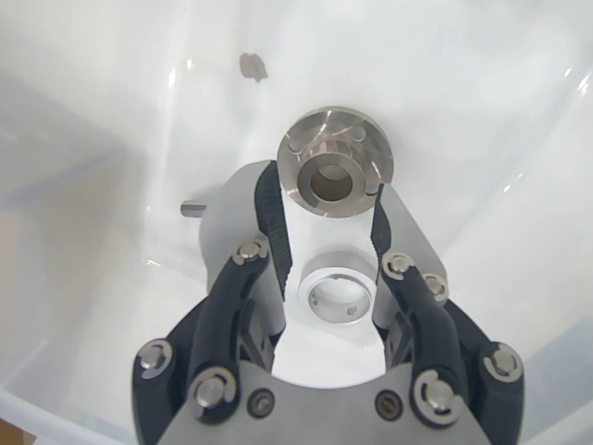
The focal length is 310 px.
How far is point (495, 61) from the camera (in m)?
0.126
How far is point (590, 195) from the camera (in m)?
0.143
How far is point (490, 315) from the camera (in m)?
0.186
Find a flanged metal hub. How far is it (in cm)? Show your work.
Location: (332, 161)
Edge pixels: (303, 208), (366, 116)
Span in pixels = sqrt((366 - 303)**2 + (208 - 116)**2) = 112 px
Actual span ~ 5.2 cm
Distance from the camera = focal length * actual span / span in pixels = 310 * 5.2 / 112 = 14.4 cm
